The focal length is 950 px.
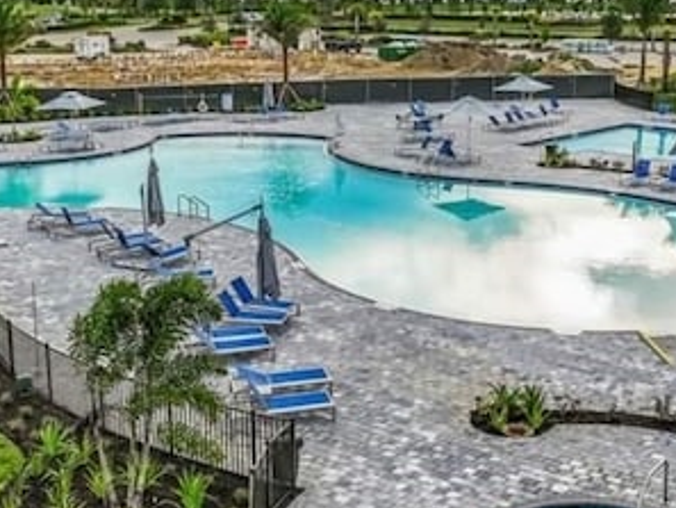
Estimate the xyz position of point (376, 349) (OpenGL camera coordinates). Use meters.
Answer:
(0.59, -1.42, -14.40)

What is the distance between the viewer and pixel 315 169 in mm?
29453

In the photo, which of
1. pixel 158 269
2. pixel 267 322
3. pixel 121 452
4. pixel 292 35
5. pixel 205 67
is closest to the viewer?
pixel 121 452

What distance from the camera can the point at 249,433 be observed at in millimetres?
11442

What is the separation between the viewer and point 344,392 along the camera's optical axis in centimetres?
1288

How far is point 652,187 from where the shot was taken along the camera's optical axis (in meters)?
25.4

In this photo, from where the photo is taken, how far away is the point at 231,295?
51.1ft

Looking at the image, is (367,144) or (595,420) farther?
(367,144)

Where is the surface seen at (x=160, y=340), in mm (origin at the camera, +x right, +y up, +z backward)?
(-1686, -811, -9159)

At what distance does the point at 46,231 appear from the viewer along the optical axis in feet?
69.5

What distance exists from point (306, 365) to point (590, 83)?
107 feet

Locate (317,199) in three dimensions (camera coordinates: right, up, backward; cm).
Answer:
(-55, 151, -2581)

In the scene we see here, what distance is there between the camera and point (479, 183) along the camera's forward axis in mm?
26730

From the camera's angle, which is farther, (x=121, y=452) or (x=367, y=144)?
(x=367, y=144)

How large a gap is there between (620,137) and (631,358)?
22.4 meters

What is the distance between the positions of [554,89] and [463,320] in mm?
28686

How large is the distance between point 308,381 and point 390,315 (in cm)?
384

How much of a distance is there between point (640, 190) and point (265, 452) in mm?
17603

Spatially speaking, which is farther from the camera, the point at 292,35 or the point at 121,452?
the point at 292,35

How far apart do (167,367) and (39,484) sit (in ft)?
8.42

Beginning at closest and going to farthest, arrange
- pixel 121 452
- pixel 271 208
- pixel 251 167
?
pixel 121 452 → pixel 271 208 → pixel 251 167

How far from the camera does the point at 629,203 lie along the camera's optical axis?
24588 mm

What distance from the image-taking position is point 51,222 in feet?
70.5
